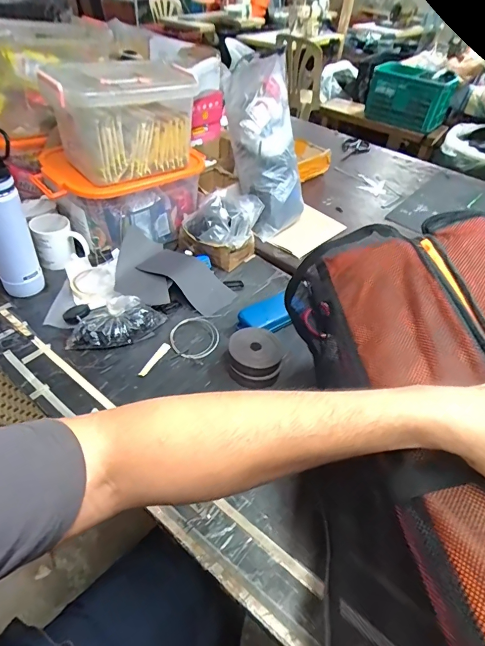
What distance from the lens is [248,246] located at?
36.90 inches

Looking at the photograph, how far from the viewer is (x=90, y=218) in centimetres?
81.6

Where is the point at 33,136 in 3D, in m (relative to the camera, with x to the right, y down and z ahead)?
(-0.463, -0.414, 0.860)

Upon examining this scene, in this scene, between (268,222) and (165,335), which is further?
(268,222)

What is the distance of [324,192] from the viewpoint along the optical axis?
1252 millimetres

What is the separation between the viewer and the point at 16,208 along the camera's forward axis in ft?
2.271

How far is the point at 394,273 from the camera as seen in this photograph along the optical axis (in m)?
0.444

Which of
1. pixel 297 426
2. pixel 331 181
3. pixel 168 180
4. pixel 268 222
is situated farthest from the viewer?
pixel 331 181

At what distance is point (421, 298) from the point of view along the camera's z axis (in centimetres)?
41.4

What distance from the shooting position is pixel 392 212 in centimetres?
118.9

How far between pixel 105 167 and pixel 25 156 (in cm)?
26.0

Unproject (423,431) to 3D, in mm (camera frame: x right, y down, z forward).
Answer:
(127, 76, 271)

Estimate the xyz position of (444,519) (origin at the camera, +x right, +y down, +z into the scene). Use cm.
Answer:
(15.2, 14.8, 29.3)

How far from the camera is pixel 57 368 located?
69.3 centimetres

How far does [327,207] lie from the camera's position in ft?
3.775

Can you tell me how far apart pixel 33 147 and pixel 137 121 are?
0.309 m

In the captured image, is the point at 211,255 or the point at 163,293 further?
the point at 211,255

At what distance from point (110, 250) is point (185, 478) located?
2.228ft

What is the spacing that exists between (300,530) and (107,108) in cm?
74.8

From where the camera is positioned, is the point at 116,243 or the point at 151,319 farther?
the point at 116,243

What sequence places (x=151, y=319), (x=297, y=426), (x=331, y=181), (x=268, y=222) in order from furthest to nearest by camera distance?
(x=331, y=181) > (x=268, y=222) > (x=151, y=319) > (x=297, y=426)

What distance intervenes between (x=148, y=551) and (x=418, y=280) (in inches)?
19.97

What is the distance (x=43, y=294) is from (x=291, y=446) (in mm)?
715
